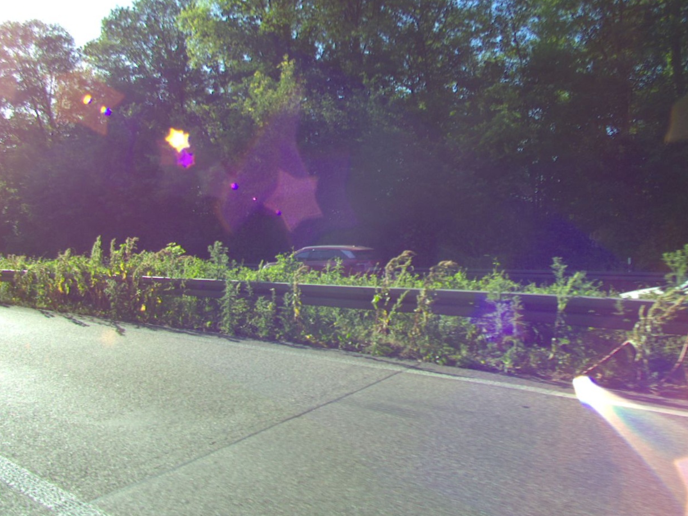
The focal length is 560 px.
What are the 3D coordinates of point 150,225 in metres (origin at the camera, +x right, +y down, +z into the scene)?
(-13.49, -2.21, 38.46)

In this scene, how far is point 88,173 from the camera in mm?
40287

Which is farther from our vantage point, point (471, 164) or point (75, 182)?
point (75, 182)

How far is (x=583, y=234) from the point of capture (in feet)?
79.8

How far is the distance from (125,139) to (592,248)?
33.0 metres

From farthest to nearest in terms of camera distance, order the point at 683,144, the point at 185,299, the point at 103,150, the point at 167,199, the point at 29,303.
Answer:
1. the point at 103,150
2. the point at 167,199
3. the point at 683,144
4. the point at 29,303
5. the point at 185,299

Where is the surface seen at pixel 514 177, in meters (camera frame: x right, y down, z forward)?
(7.48, -3.47, 24.86)

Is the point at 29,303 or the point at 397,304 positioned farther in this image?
the point at 29,303

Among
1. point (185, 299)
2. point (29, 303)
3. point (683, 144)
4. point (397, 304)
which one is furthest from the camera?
point (683, 144)

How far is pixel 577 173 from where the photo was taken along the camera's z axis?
25.4 meters

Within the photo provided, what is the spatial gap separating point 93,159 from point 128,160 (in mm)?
4112

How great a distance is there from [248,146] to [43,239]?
2570cm

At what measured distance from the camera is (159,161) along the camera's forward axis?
3827cm

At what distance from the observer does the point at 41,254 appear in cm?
4604

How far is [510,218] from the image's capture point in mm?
25729

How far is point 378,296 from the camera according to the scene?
24.5 feet

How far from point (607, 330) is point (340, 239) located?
24.4 m

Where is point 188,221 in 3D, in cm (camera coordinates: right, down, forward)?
(-1069, -243, 3791)

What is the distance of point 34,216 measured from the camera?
4486 cm

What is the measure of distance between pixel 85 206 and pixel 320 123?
22.6 metres

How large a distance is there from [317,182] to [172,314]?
18.9 meters

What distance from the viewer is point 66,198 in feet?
140

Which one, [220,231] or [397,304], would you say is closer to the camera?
[397,304]
